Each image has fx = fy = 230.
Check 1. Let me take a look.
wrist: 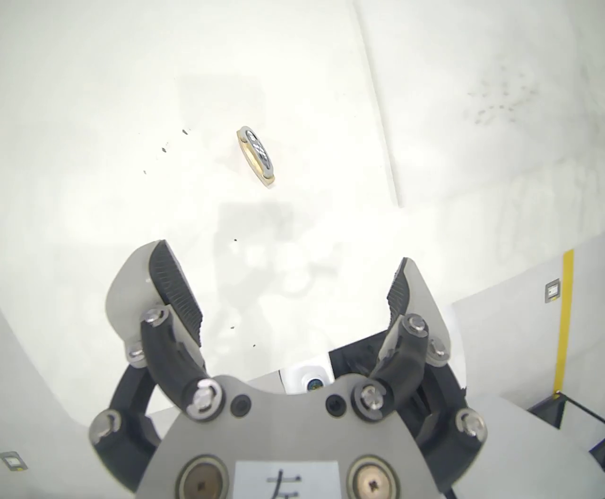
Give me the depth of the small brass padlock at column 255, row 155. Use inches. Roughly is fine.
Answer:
7
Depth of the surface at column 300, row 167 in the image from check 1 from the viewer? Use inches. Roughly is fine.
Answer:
8
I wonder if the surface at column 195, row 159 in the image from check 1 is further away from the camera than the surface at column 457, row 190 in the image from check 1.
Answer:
no
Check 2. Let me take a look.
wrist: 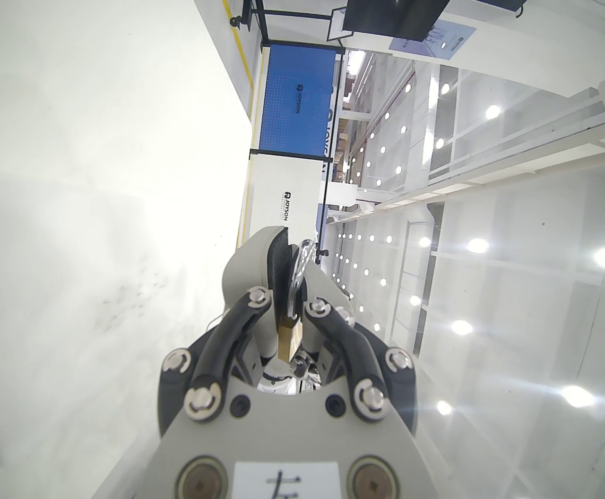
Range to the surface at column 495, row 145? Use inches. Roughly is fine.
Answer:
220
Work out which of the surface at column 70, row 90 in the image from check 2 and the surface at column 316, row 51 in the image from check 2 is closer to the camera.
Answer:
surface at column 70, row 90 in the image from check 2
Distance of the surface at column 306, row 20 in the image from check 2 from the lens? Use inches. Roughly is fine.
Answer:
96
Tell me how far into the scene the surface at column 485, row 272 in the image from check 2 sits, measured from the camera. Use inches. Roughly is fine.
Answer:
243
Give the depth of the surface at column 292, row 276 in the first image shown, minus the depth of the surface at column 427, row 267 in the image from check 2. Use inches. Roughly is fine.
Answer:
-308
